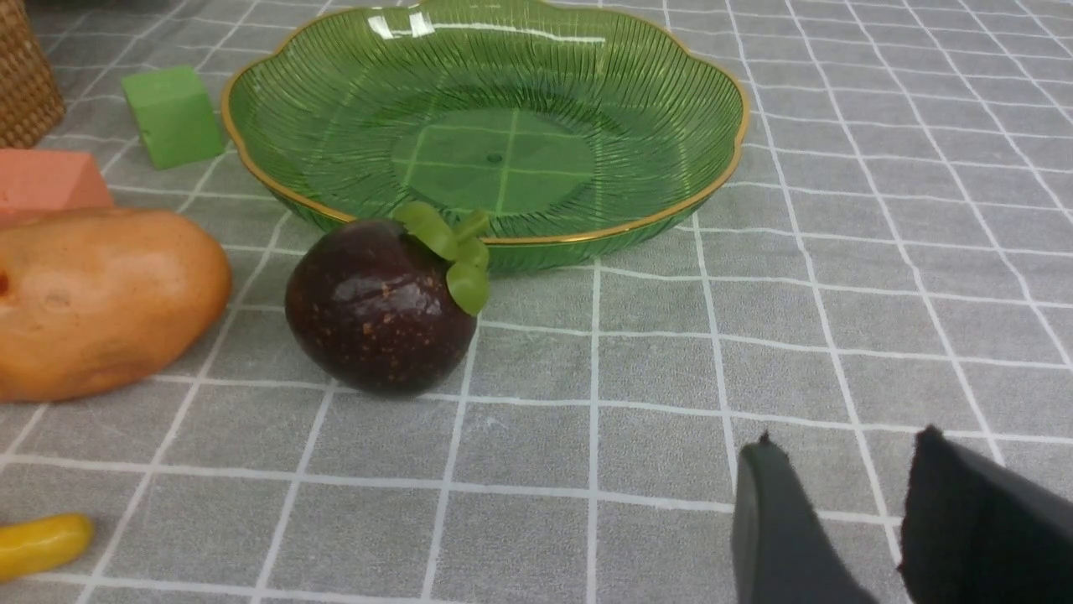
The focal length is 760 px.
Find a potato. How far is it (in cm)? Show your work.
Location: (117, 271)
Opposite edges: (116, 208), (116, 387)
Size in the image = 387 - 208 = 179 px
Physical size ≈ 6.2 cm
Depth = focal length * physical size / size in the image = 760 * 6.2 / 179 = 26.3 cm
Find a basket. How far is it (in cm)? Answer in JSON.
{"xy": [31, 101], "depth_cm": 38.8}
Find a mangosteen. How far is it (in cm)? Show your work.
Location: (386, 300)
Opposite edges: (285, 299), (486, 299)
Size in the image = 486 - 285 = 201 px
Physical size ≈ 6.7 cm
Depth = focal length * physical size / size in the image = 760 * 6.7 / 201 = 25.3 cm
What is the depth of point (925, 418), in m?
0.288
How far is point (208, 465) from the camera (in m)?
0.259
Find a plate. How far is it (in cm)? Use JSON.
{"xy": [531, 110], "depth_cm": 44.4}
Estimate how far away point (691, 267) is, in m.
0.345
